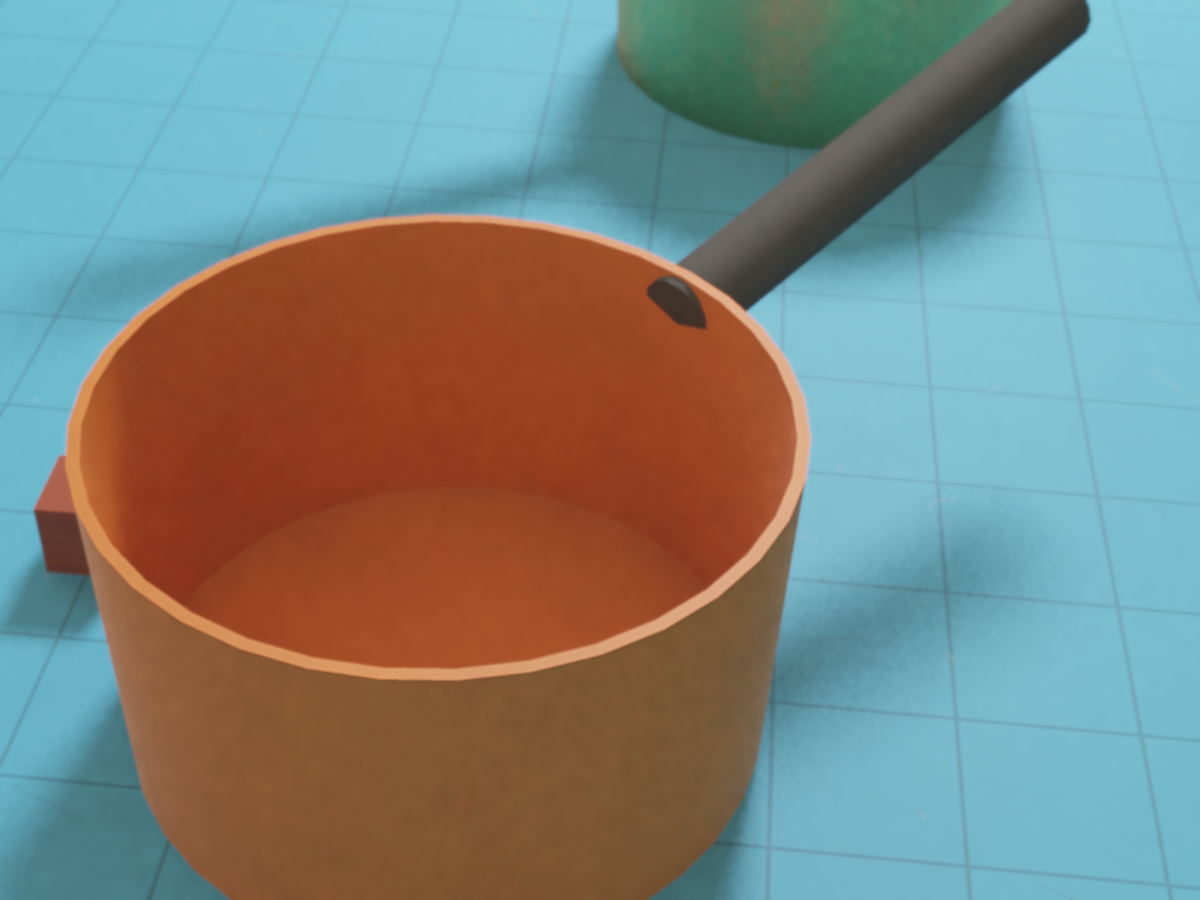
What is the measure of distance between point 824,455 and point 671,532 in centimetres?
7.2

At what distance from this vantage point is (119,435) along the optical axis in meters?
0.44

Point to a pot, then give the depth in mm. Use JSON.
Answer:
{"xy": [474, 529], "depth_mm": 526}

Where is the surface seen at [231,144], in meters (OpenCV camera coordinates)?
(-0.141, -0.117, 0.697)

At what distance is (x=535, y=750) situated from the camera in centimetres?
37.5

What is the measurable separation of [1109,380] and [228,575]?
0.29 metres

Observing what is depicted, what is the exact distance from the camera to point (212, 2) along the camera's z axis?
2.592 ft

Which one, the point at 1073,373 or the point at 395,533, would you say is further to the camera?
the point at 1073,373

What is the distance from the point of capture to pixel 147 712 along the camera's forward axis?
1.333 feet

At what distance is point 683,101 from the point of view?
720mm

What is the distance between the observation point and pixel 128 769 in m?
0.46

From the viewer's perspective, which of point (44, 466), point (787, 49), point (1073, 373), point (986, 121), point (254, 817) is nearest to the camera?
point (254, 817)

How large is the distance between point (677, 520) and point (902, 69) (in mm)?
259

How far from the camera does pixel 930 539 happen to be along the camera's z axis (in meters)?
0.54

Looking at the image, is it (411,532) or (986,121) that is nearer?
(411,532)

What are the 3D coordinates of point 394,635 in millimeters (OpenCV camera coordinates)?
(-56, 50, 492)

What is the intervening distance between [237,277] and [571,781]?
0.17 m

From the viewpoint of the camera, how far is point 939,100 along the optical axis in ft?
1.68
